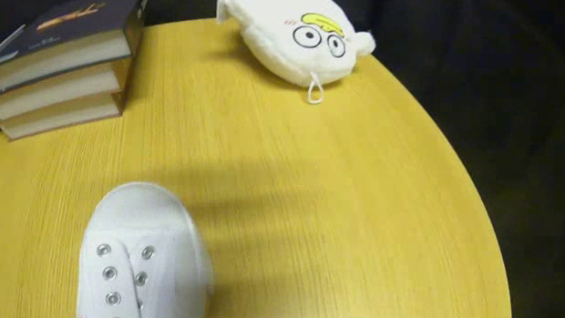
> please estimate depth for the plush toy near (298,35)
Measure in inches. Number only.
12.3
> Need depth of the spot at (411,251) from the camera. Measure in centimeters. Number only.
22.8
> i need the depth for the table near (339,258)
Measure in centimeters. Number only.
21.5
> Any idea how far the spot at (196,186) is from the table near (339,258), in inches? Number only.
5.3
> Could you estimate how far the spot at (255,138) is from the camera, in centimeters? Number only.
29.1
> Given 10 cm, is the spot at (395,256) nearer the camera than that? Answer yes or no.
no
